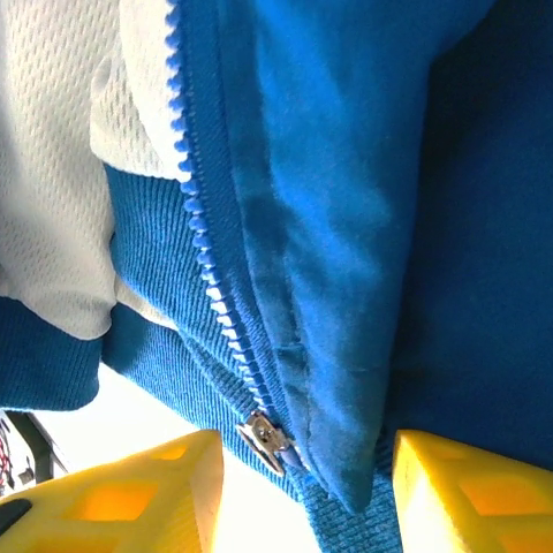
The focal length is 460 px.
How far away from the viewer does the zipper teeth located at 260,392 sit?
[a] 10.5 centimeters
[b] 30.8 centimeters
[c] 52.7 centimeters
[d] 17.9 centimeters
a
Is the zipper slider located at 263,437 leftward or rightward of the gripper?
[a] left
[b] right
a
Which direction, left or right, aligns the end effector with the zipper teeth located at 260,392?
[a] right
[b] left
b
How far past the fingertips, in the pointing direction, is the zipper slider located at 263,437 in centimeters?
1.5 centimeters
